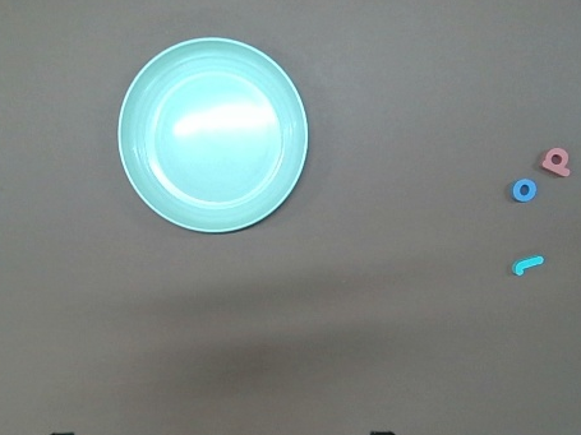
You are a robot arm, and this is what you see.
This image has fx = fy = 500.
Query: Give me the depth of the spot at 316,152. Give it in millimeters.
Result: ~548mm
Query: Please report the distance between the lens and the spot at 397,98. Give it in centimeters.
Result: ~55cm
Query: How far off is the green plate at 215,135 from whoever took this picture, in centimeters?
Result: ~54cm
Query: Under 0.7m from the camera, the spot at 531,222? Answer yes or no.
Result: yes
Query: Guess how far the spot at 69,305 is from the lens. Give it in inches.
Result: ~21in
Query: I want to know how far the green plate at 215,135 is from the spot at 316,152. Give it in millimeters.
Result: ~110mm
